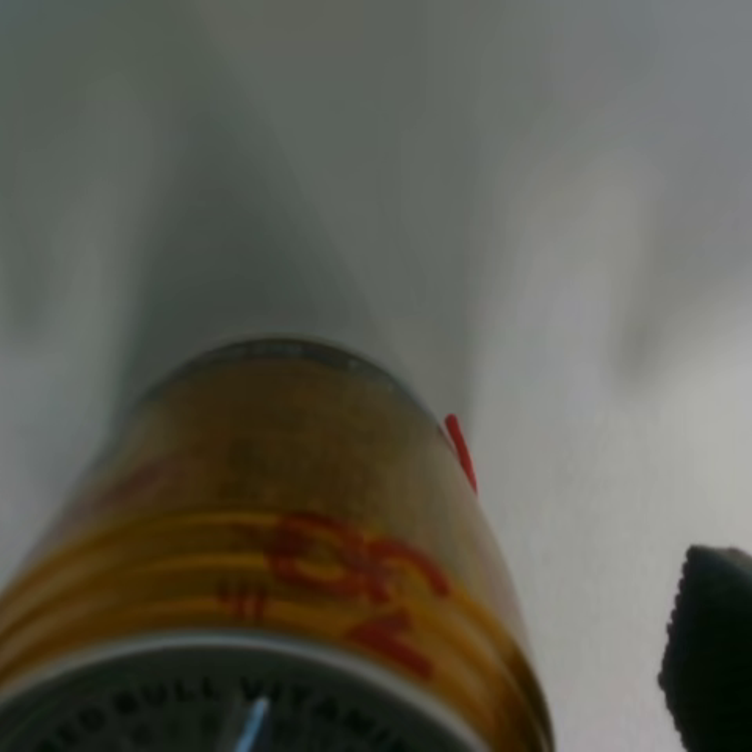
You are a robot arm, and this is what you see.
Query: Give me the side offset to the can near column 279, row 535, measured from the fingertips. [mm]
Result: left 3
